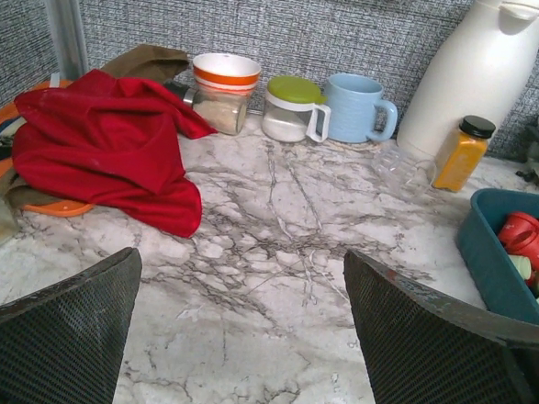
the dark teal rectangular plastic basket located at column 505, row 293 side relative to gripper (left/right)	right
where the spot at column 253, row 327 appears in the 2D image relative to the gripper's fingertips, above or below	below
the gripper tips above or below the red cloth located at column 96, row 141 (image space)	below
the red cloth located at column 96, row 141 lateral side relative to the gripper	left
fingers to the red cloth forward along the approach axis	0.257 meters
